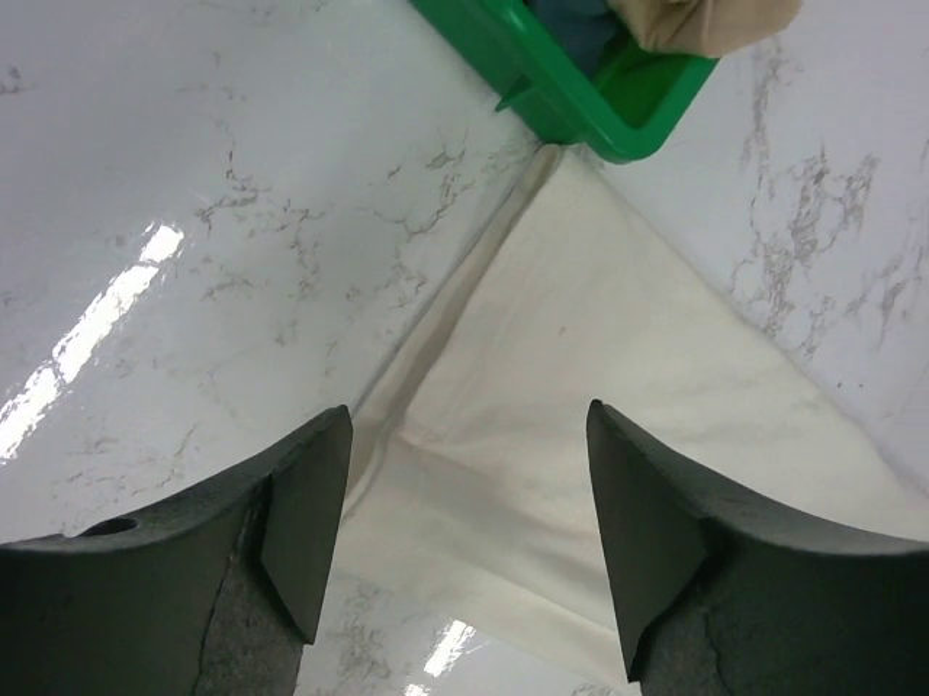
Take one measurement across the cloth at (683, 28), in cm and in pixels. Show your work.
True span ≈ 5.9 cm
Edge pixels: (629, 28), (784, 28)
Apparent span = 784 − 629 = 155 px
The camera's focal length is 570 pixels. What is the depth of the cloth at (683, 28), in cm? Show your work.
Depth = focal length × true span ÷ apparent span = 570 × 5.9 ÷ 155 = 21.7 cm
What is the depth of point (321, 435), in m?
0.12
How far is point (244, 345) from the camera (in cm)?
22.7
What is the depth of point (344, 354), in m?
0.24
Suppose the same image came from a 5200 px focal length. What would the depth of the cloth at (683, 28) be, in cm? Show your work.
Depth = focal length × true span ÷ apparent span = 5200 × 5.9 ÷ 155 = 197.9 cm
